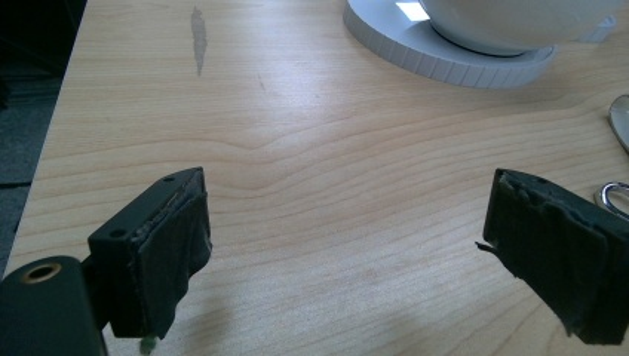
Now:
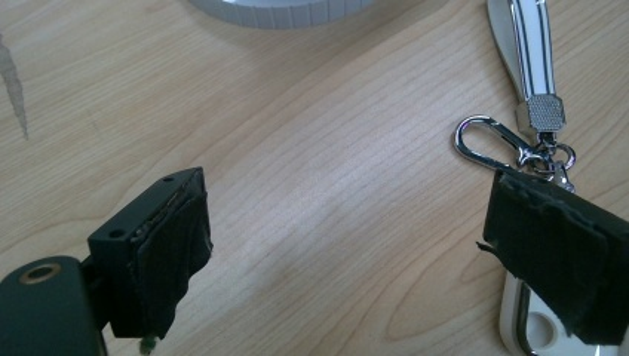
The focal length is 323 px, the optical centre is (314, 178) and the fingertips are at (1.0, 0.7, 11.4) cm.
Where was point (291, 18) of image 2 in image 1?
[433, 68]
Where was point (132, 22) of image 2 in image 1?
[311, 37]
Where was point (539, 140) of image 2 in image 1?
out of view
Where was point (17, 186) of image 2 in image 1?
[177, 101]
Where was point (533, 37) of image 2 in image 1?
out of view
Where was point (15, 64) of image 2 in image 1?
[206, 30]
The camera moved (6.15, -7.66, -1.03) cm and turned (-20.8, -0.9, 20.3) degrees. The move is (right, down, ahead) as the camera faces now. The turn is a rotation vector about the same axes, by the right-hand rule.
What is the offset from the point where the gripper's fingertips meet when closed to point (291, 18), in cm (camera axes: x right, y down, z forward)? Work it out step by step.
Same point in image 1: (433, 68)
Lens distortion: small
Corrected for the turn = (433, 68) rotated by (20.8, 0.9, -20.3) degrees = (388, -138)
Parallax in y = -138 - 18 = -156 px
Pixels from centre = -138 - 178 = -316 px
Depth = (focal length * move down - pixels from centre * move ahead) / parallax = (323 * (-7.66) - (-316) * (-1.03)) / (-156) = (-2474.18 - 325.48) / (-156) = -2799.66 / (-156) = 17.9 cm
Right of the camera = (x - centre x) * depth / focal length = (291 - 314) * 17.9 / 323 = -1.3 cm
Down from the camera = (y - centre y) * depth / focal length = (18 - 178) * 17.9 / 323 = -8.9 cm
Offset = (right, down, depth) - fingertips = (-1.3, -8.9, 17.9) - (1.0, 0.7, 11.4) = (-2.3, -9.6, 6.5) cm
Between the fingers? no
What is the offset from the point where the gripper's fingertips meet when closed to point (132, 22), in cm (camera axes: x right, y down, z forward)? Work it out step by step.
Same point in image 1: (311, 37)
Lens distortion: small
Corrected for the turn = (311, 37) rotated by (20.8, 0.9, -20.3) degrees = (229, -122)
Parallax in y = -122 - 22 = -144 px
Pixels from centre = -122 - 178 = -300 px
Depth = (focal length * move down - pixels from centre * move ahead) / parallax = (323 * (-7.66) - (-300) * (-1.03)) / (-144) = (-2474.18 - 309) / (-144) = -2783.18 / (-144) = 19.3 cm
Right of the camera = (x - centre x) * depth / focal length = (132 - 314) * 19.3 / 323 = -10.9 cm
Down from the camera = (y - centre y) * depth / focal length = (22 - 178) * 19.3 / 323 = -9.3 cm
Offset = (right, down, depth) - fingertips = (-10.9, -9.3, 19.3) - (1.0, 0.7, 11.4) = (-11.9, -10.0, 7.9) cm
Between the fingers? no
